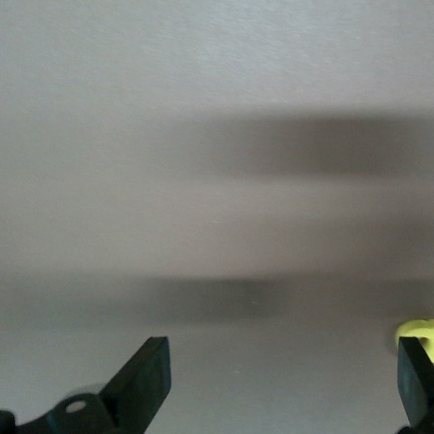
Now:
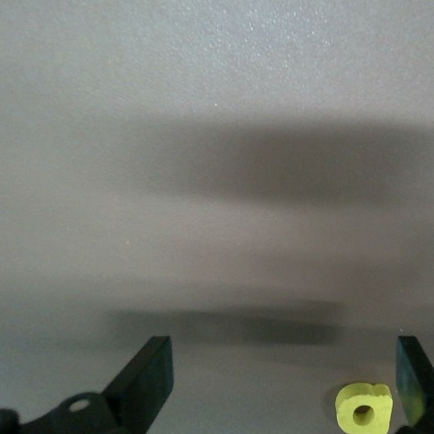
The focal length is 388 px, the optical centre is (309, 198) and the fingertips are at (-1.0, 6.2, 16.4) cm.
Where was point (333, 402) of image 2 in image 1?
[393, 338]
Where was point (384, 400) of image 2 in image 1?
out of view
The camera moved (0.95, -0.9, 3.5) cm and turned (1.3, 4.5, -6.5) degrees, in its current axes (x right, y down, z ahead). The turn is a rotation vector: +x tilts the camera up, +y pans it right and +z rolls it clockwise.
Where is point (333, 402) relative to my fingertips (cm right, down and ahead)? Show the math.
Match in image 1: (393, 338)
Lens distortion: small
With the camera's turn undone = (393, 338) rotated by (-1.3, -4.5, 6.5) degrees = (345, 353)
Parallax in y = 353 - 402 = -49 px
Pixels from centre = 353 - 198 = 155 px
Depth = (focal length · move down - pixels from centre · move ahead) / parallax = (388 · (-0.9) - 155 · 3.5) / (-49) = (-349.2 - 542.5) / (-49) = -891.7 / (-49) = 18.2 cm
Right of the camera = (x - centre x) · depth / focal length = (333 - 309) · 18.2 / 388 = 1.1 cm
Down from the camera = (y - centre y) · depth / focal length = (402 - 198) · 18.2 / 388 = 9.6 cm
Offset = (right, down, depth) - fingertips = (1.1, 9.6, 18.2) - (-1.0, 6.2, 16.4) = (2.1, 3.4, 1.8) cm
Is that point where the fingertips would close? no
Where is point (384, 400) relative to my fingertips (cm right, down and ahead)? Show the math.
Match in image 1: out of view, so can't triangulate
Estimated depth ≈ 17.2 cm
Right of the camera = (x - centre x) · depth / focal length = (384 - 309) · 17.2 / 388 = 3.3 cm
Down from the camera = (y - centre y) · depth / focal length = (400 - 198) · 17.2 / 388 = 9.0 cm
Offset = (right, down, depth) - fingertips = (3.3, 9.0, 17.2) - (-1.0, 6.2, 16.4) = (4.3, 2.8, 0.8) cm
Is that point where the fingertips would close? no
